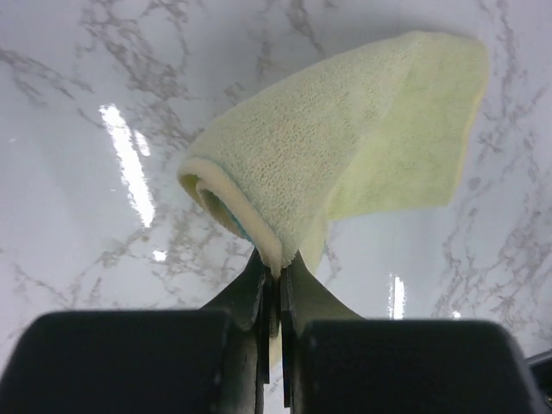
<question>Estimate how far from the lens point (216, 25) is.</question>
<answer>around 203mm</answer>
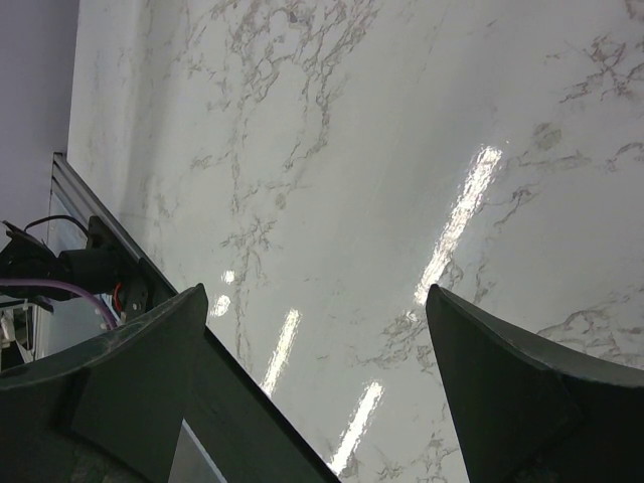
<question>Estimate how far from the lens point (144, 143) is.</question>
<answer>around 472mm</answer>
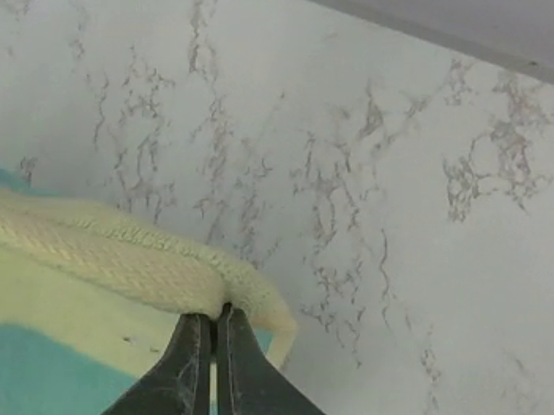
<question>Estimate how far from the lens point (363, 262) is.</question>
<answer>around 429mm</answer>
